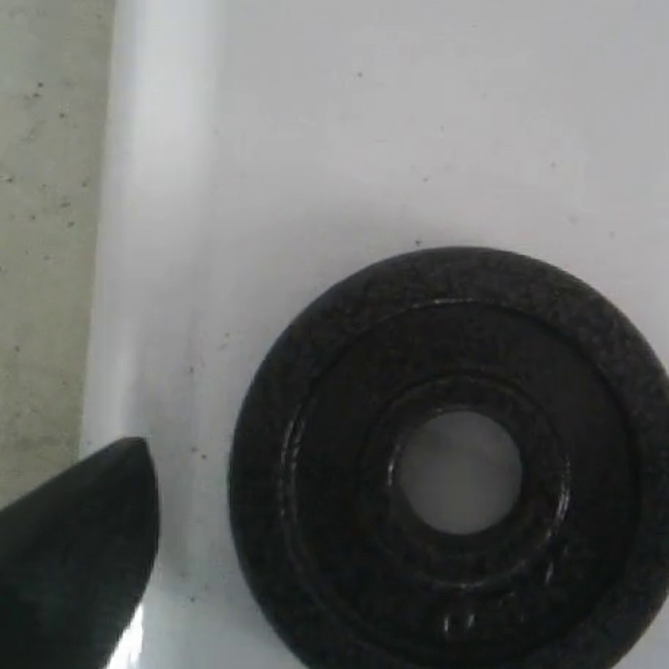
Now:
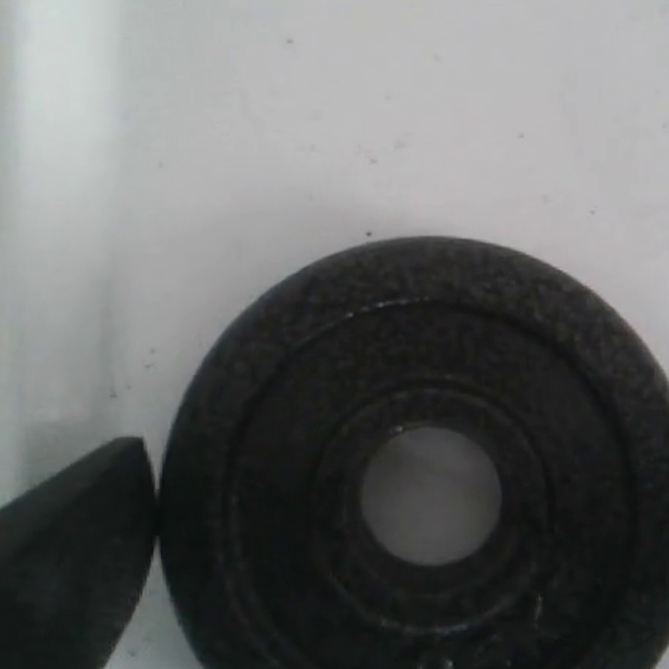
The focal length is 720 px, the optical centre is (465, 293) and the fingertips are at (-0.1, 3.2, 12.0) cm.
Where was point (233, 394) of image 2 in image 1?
[299, 374]
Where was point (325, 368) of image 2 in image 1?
[378, 355]
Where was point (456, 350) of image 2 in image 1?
[490, 345]
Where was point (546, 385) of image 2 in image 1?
[567, 379]
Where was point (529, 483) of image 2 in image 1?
[547, 463]
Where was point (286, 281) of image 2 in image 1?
[350, 279]
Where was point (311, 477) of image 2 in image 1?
[361, 448]
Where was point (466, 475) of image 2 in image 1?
[493, 456]
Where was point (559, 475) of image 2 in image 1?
[574, 457]
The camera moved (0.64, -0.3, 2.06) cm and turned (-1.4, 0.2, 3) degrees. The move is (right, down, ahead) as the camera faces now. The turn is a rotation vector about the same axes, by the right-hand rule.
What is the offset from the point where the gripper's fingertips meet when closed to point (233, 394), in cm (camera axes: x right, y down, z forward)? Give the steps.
Same point in image 1: (299, 374)
Lens distortion: small
Without the rotation = (299, 374) rotated by (1.4, -0.2, -3) degrees = (301, 365)
Parallax in x = 301 - 233 = 68 px
Pixels from centre = 301 - 465 = -164 px
Depth = (focal length × move right - pixels from centre × move ahead) / parallax = (720 × 0.64 - (-164) × 2.06) / 68 = (460.8 - (-337.84)) / 68 = 798.64 / 68 = 11.7 cm
Right of the camera = (x - centre x) × depth / focal length = (233 - 465) × 11.7 / 720 = -3.8 cm
Down from the camera = (y - centre y) × depth / focal length = (394 - 293) × 11.7 / 720 = 1.6 cm
From the fingertips = (right, down, depth) - fingertips = (-3.8, 1.6, 11.7) - (-0.1, 3.2, 12.0) = (-3.7, -1.6, -0.3) cm
Between the fingers? maybe
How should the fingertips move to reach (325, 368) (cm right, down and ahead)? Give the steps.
Same point in image 1: (378, 355)
Lens distortion: small
Without the rotation = (378, 355) rotated by (1.4, -0.2, -3) degrees = (379, 342)
Parallax in x = 379 - 325 = 54 px
Pixels from centre = 379 - 465 = -86 px
Depth = (focal length × move right - pixels from centre × move ahead) / parallax = (720 × 0.64 - (-86) × 2.06) / 54 = (460.8 - (-177.16)) / 54 = 637.96 / 54 = 11.8 cm
Right of the camera = (x - centre x) × depth / focal length = (325 - 465) × 11.8 / 720 = -2.3 cm
Down from the camera = (y - centre y) × depth / focal length = (368 - 293) × 11.8 / 720 = 1.2 cm
From the fingertips = (right, down, depth) - fingertips = (-2.3, 1.2, 11.8) - (-0.1, 3.2, 12.0) = (-2.2, -2.0, -0.2) cm
Between the fingers? no
